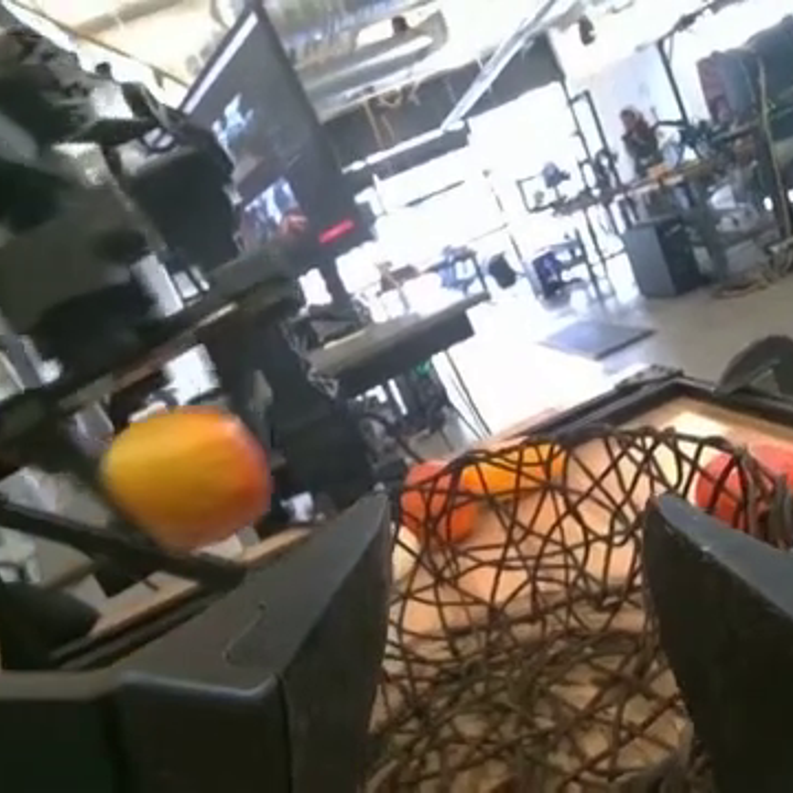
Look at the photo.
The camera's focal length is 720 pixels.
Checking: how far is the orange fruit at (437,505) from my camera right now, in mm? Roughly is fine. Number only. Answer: 467
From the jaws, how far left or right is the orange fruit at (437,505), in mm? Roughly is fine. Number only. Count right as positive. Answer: -27
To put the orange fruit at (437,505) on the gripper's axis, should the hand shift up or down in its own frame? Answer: down
